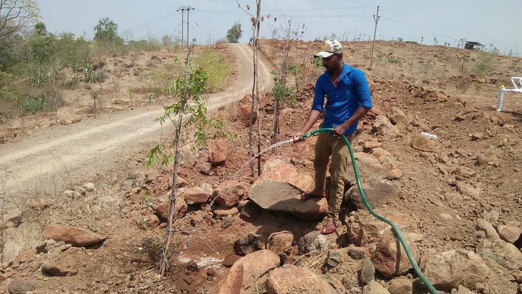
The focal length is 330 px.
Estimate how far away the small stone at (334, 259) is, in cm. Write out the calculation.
Edge pixels: (334, 249), (334, 267)
Real size ≈ 16.2 cm
Size in the image = 267 - 249 = 18 px
Depth = focal length × real size / size in the image = 330 × 16.2 / 18 = 297.0 cm
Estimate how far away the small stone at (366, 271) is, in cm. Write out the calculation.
Edge pixels: (368, 259), (366, 284)
Real size ≈ 20.7 cm
Size in the image = √((368 - 366)² + (284 - 259)²) = 25 px
Depth = focal length × real size / size in the image = 330 × 20.7 / 25 = 273.2 cm
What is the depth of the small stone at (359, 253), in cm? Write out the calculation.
Edge pixels: (347, 252), (369, 253)
Real size ≈ 20.0 cm
Size in the image = √((369 - 347)² + (253 - 252)²) = 22 px
Depth = focal length × real size / size in the image = 330 × 20.0 / 22 = 300.0 cm
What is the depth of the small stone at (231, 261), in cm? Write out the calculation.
Edge pixels: (223, 265), (236, 254)
Real size ≈ 19.6 cm
Size in the image = √((236 - 223)² + (265 - 254)²) = 17 px
Depth = focal length × real size / size in the image = 330 × 19.6 / 17 = 380.5 cm
